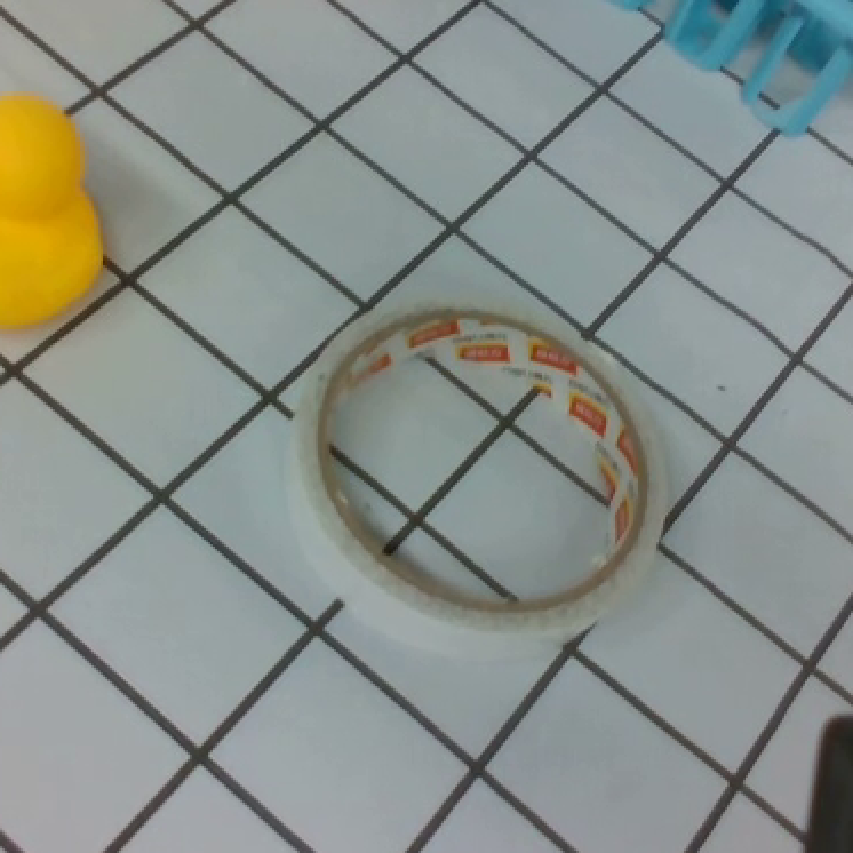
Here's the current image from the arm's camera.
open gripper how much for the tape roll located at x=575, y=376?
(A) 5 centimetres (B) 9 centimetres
B
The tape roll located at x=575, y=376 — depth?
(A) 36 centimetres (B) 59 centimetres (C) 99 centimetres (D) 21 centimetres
A
